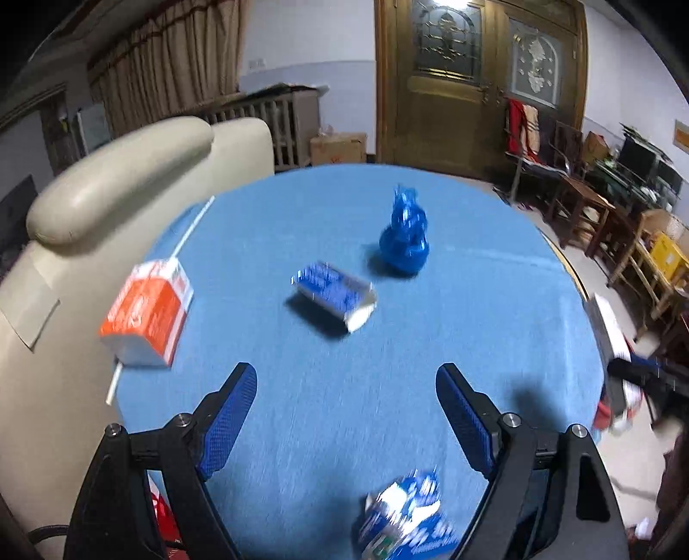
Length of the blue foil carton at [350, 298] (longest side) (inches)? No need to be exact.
4 in

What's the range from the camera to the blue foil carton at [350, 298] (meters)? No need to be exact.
0.28 m

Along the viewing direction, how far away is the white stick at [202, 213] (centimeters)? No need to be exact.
54 cm

